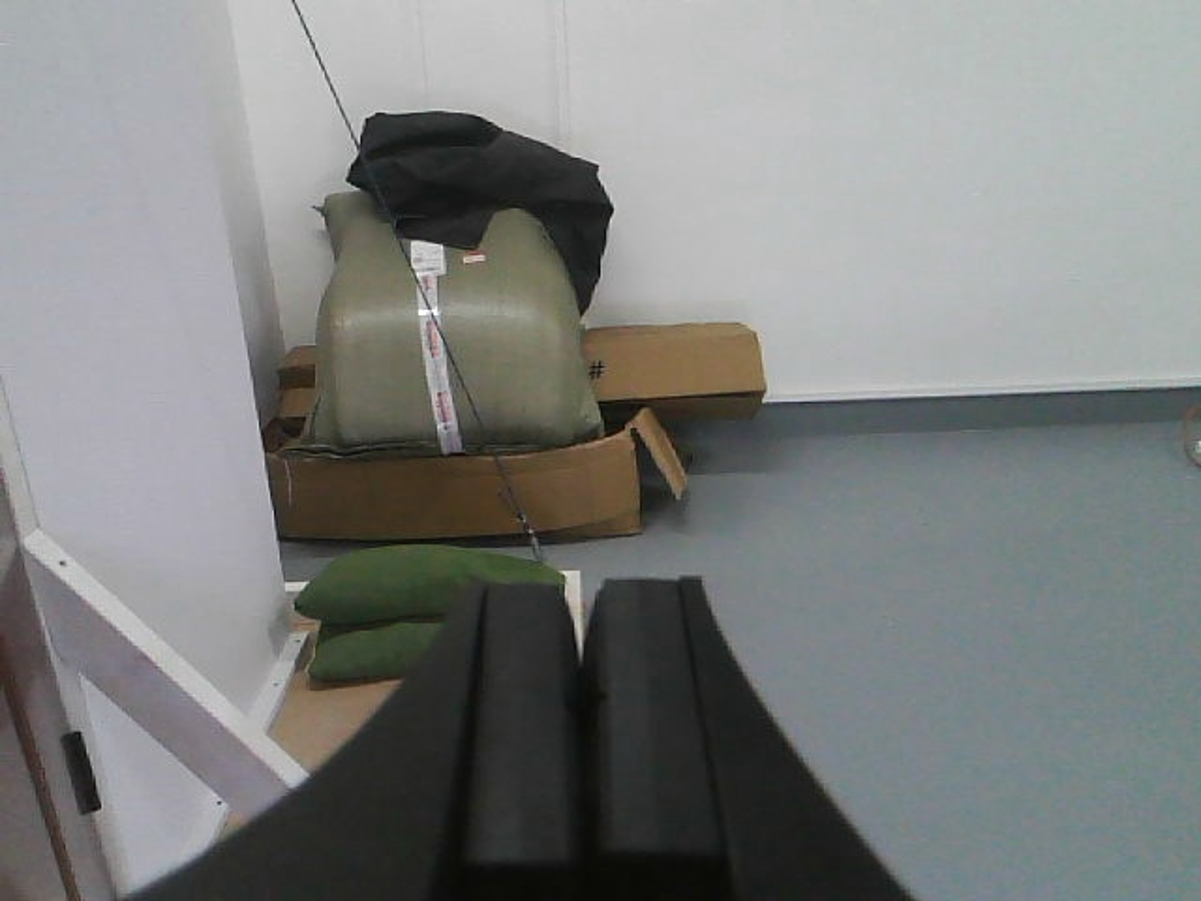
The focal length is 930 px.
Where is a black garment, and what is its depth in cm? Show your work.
Location: (443, 169)
Opposite edges: (362, 141), (603, 244)
Apparent size = √((603 − 362)² + (244 − 141)²) = 262 px
Actual size ≈ 58.8 cm
Depth = focal length × actual size ÷ apparent size = 930 × 58.8 ÷ 262 = 208.7 cm
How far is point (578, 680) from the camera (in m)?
0.101
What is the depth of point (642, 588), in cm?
11.7
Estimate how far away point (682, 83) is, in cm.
226.5
